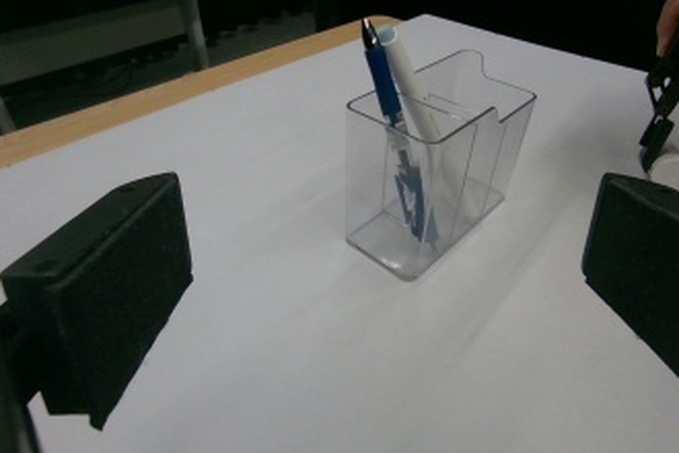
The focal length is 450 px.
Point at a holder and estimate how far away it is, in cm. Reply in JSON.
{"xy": [453, 159], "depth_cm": 24.0}
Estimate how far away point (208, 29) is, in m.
2.325
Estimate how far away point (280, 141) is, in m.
0.411
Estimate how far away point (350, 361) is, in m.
0.241
